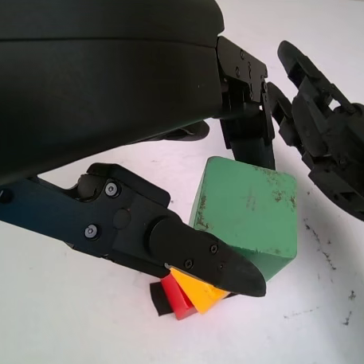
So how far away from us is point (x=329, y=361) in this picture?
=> It's roughly 27.4 cm from the lens.
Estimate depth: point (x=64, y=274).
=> 27.0 cm.
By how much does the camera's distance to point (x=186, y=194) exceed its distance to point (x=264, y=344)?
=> 5.7 cm, approximately.
